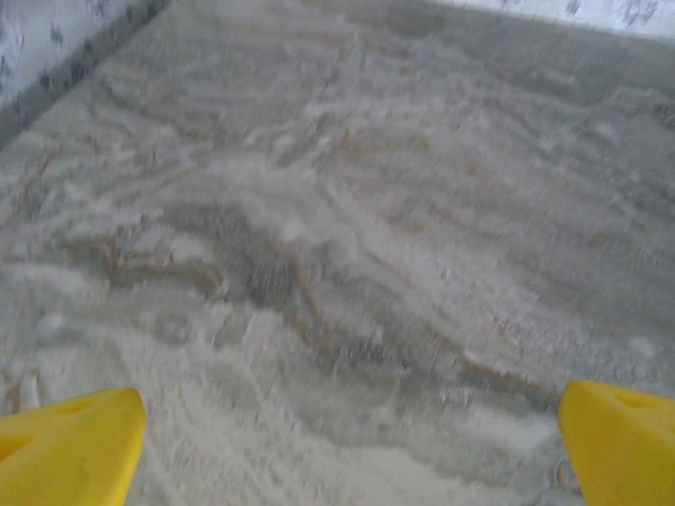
So how far away from us is the spot at (566,236) in this picture? No need to be exact. Don't use digits. Answer: twenty-three centimetres
Given the spot at (233,261) and the spot at (237,361), return the one closer to the camera. Answer: the spot at (237,361)
Which is at a greater distance from the camera, the spot at (400,189) or the spot at (334,407)? Answer: the spot at (400,189)
From where this photo was taken, how far away is the spot at (192,407)? No need to be exact. Don't use digits. Answer: sixteen centimetres
